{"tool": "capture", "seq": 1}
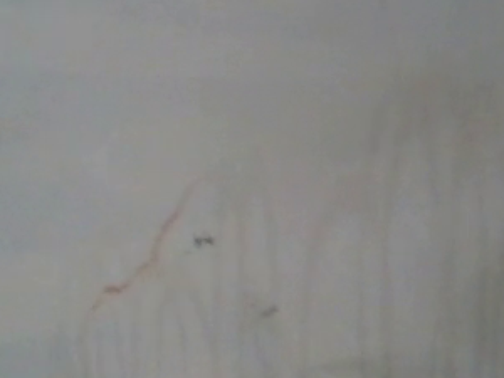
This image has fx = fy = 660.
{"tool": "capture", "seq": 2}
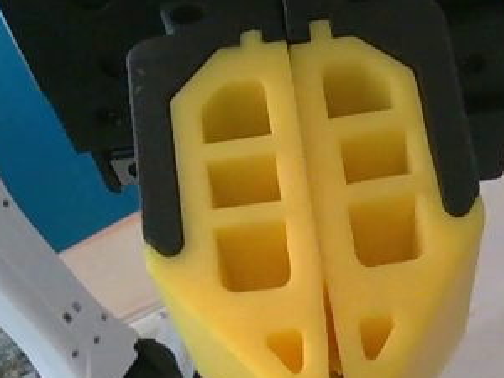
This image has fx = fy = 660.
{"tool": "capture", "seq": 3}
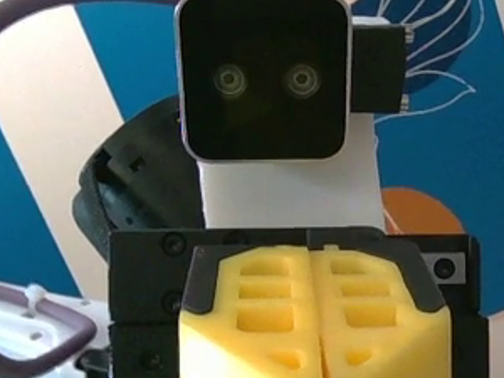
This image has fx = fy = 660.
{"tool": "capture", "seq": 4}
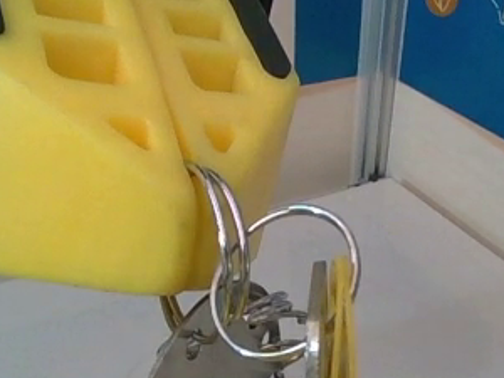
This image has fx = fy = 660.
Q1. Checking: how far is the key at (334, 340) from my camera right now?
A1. Roughly 71 mm from the viewpoint.

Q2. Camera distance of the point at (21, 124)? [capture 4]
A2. It's 84 mm away.

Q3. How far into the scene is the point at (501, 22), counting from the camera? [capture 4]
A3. Estimated at 702 mm.

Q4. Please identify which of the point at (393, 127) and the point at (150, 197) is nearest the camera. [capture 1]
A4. The point at (393, 127) is closest.

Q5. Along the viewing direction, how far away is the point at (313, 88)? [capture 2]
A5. Roughly 104 mm from the viewpoint.

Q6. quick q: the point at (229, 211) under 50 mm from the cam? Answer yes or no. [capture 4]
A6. no

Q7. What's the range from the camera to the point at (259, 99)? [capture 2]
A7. Approximately 106 mm.

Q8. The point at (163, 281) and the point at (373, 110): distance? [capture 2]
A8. About 43 mm.

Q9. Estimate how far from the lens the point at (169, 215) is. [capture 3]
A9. Its depth is about 249 mm.

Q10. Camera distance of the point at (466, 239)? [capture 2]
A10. 92 mm, roughly.

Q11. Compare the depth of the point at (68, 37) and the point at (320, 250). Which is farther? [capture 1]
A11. Looks like the point at (68, 37).

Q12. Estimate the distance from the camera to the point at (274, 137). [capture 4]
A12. Maybe 102 mm.

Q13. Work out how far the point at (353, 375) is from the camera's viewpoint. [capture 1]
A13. I'd say 126 mm.

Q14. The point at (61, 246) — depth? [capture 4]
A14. 88 mm, roughly.

